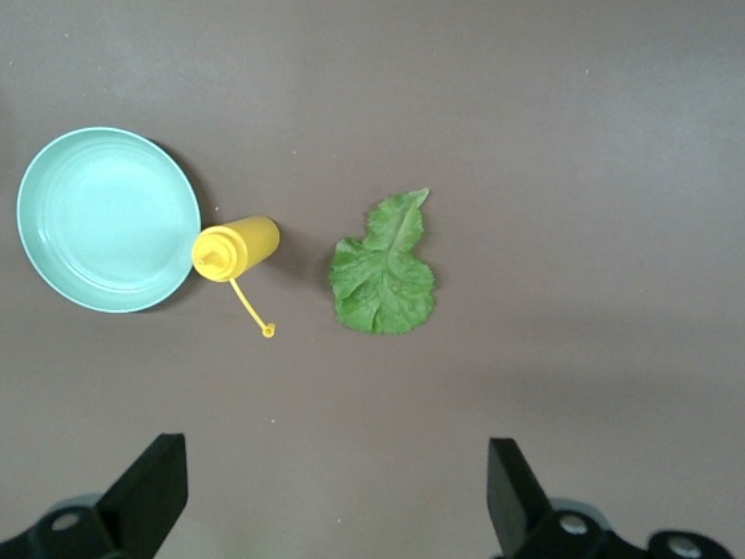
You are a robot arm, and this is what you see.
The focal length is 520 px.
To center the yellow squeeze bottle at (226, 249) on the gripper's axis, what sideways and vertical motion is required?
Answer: 10.7 cm left and 4.0 cm up
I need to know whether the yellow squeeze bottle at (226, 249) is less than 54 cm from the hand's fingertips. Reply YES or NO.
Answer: YES
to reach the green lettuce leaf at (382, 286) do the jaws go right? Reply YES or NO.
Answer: YES
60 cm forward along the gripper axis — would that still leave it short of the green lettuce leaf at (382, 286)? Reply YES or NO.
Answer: NO
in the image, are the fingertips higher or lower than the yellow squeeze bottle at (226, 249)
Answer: lower
